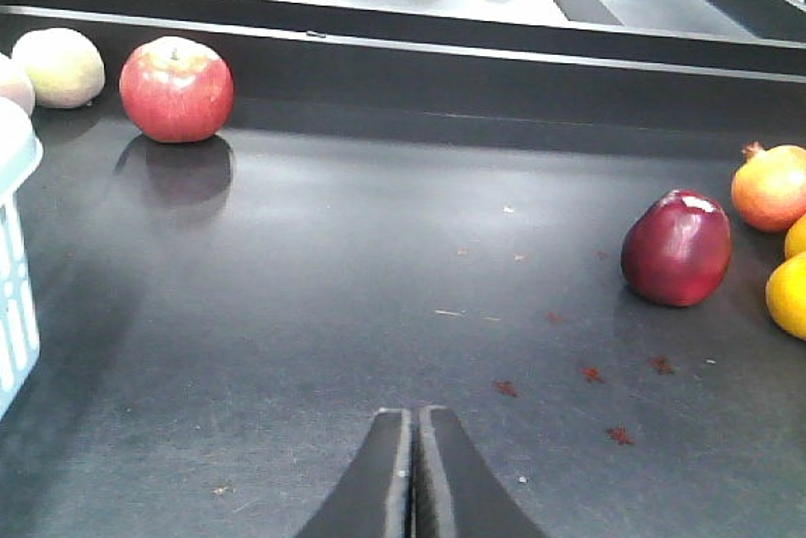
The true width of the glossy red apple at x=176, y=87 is 10.1 centimetres.
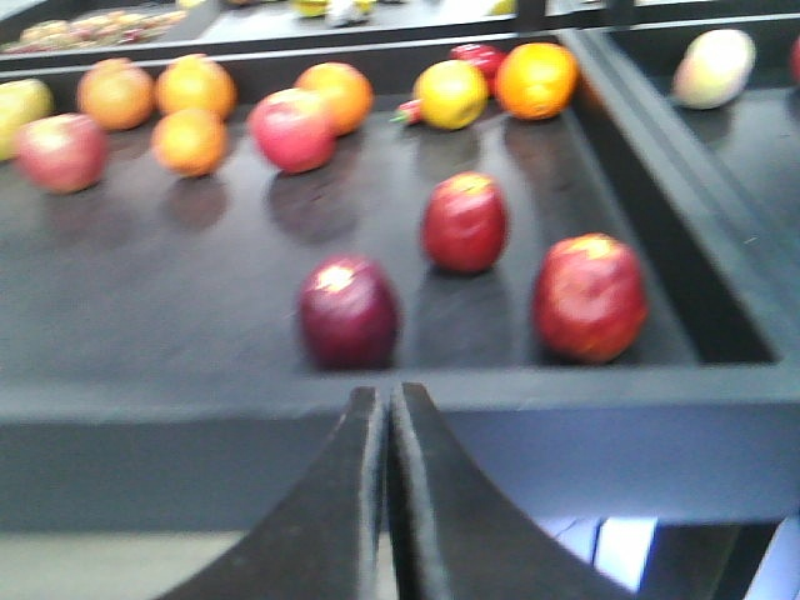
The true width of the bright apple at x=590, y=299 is 7.7 centimetres.
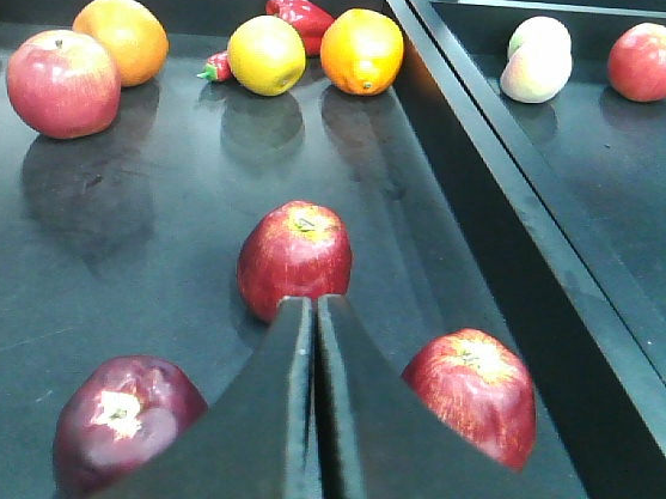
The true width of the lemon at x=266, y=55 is 8.4 centimetres.
